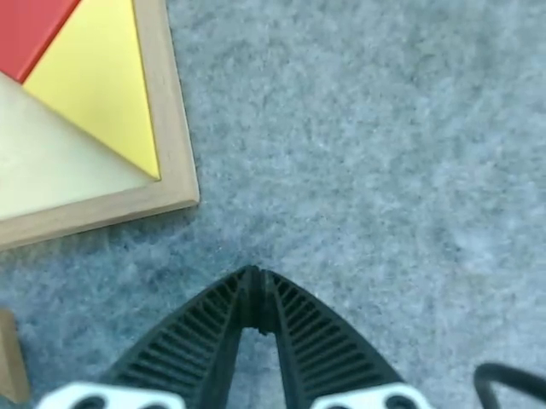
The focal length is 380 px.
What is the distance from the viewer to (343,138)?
14.0cm

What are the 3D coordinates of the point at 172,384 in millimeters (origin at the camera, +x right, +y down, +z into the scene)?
(-23, 37, 79)

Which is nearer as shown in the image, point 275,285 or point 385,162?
point 275,285

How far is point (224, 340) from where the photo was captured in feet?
0.311

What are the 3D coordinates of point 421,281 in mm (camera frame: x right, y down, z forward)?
(47, 26, 130)

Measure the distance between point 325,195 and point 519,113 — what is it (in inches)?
2.84

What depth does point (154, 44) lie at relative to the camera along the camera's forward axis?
5.66 inches

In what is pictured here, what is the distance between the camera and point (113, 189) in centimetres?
14.5

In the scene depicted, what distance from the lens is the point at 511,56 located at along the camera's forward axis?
136 mm

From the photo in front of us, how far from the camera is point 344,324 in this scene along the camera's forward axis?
9.8cm

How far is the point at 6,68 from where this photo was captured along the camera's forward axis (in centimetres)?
14.9

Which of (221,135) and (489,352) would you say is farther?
(221,135)

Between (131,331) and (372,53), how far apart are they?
0.135 metres

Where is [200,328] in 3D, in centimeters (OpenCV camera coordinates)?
(-2.0, 3.0, 9.5)

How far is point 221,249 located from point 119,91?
0.227 feet

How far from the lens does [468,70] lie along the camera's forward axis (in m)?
0.137

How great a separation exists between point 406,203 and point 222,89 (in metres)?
0.081

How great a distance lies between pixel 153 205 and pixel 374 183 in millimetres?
78

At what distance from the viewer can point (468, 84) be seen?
137 millimetres

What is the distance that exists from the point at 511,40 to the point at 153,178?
0.448 feet
